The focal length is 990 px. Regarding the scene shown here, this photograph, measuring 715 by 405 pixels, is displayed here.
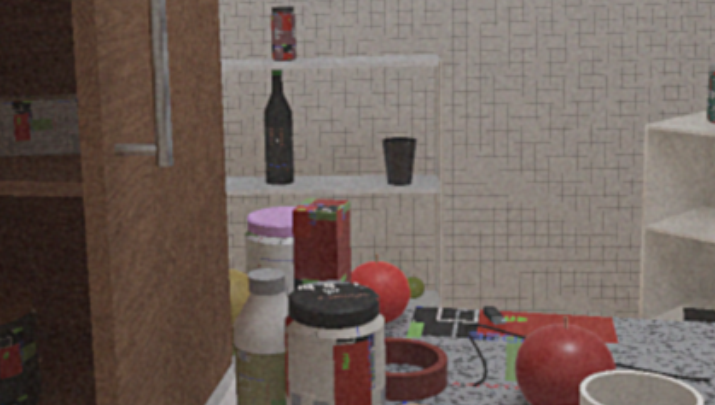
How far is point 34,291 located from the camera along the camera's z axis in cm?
99.5

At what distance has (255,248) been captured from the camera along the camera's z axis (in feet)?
3.526

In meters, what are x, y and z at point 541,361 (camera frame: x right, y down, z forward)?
(0.148, 0.129, 0.849)

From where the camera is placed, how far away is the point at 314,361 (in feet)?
2.410

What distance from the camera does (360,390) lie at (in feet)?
2.437

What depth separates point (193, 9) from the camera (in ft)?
2.698

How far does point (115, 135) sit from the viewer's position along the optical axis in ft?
1.971

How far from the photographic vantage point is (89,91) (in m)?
0.566

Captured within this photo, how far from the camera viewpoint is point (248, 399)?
2.634 feet

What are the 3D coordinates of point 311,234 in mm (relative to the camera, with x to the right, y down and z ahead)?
(-39, 27, 824)
